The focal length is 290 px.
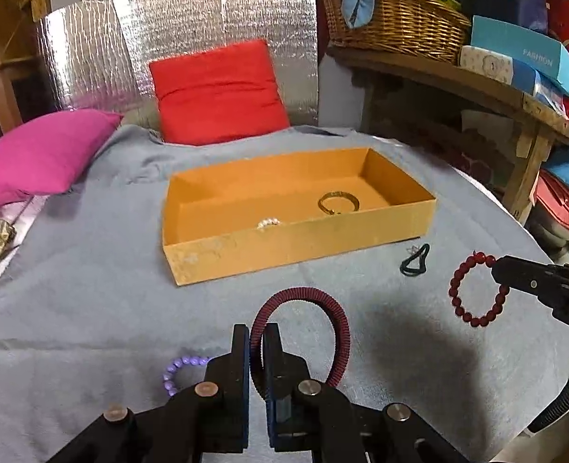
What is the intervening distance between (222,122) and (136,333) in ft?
2.278

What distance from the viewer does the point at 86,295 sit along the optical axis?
0.316 meters

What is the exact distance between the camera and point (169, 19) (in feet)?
2.400

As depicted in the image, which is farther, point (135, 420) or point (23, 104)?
point (23, 104)

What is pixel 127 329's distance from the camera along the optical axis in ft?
0.917

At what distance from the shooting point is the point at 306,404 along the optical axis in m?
0.070

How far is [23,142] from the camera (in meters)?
0.401

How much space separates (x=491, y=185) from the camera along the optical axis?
2.453 feet

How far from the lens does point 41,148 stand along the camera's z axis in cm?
40.0

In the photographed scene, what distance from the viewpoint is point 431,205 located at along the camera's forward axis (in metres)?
0.366

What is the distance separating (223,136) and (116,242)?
50.5cm

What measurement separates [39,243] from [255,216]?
0.425m

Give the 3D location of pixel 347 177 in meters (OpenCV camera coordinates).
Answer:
(0.122, -0.103, 0.540)

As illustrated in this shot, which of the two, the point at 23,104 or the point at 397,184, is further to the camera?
the point at 23,104

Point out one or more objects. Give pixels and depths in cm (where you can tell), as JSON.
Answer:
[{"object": "orange cardboard box", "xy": [298, 243], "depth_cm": 34.0}, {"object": "dark red ribbed bangle", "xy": [338, 316]}]

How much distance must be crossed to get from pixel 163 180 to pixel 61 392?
1.502 ft

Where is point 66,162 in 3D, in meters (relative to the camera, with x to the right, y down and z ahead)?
(-0.393, -0.139, 0.411)

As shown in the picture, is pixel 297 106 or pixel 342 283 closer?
pixel 342 283
